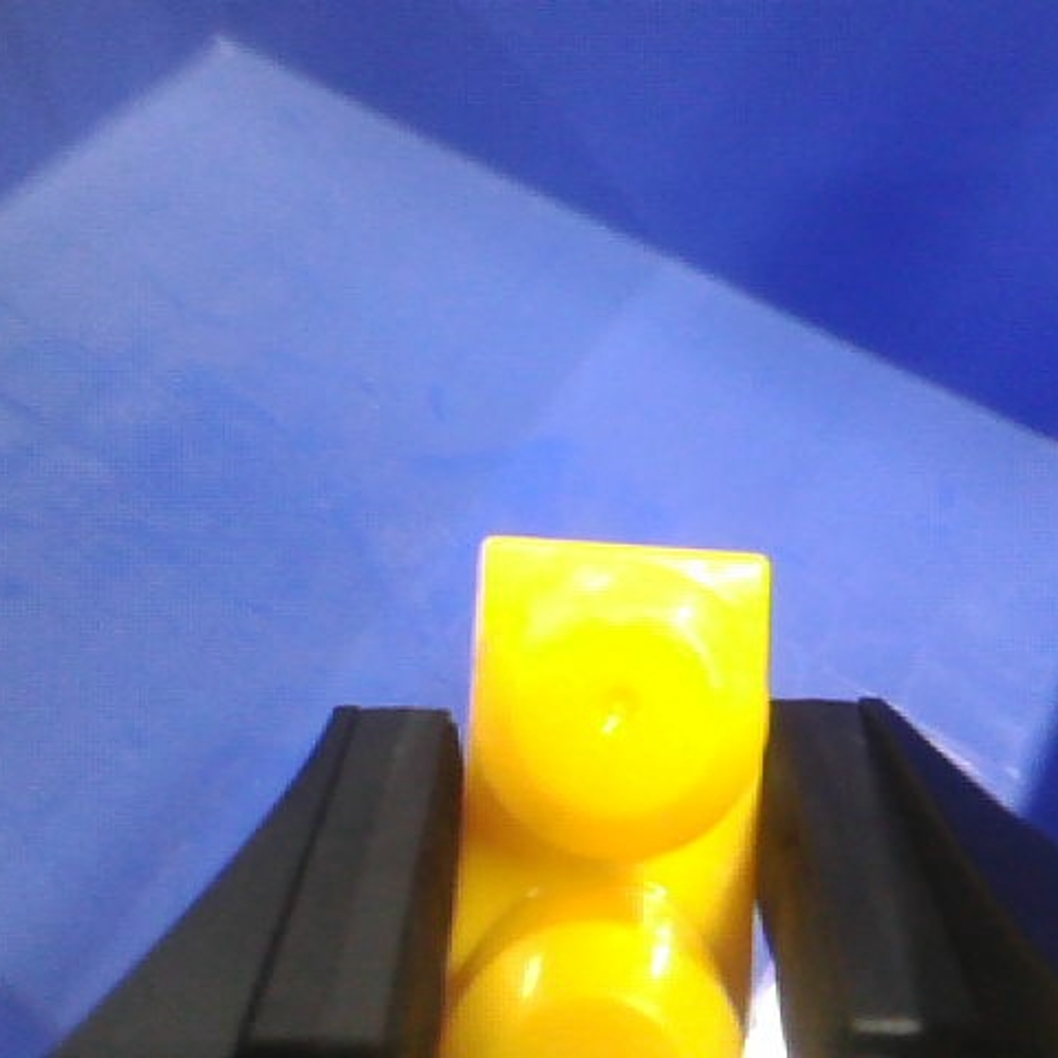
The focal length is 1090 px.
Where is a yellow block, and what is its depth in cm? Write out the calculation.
Location: (620, 710)
Opposite edges: (468, 796), (754, 816)
Span in pixels = sqrt((754 - 468)^2 + (816 - 796)^2) = 287 px
Physical span ≈ 2.8 cm
Depth = focal length * physical span / span in pixels = 1090 * 2.8 / 287 = 10.6 cm
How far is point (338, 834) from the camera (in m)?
0.090
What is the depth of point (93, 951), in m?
0.267
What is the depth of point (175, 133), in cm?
43.7
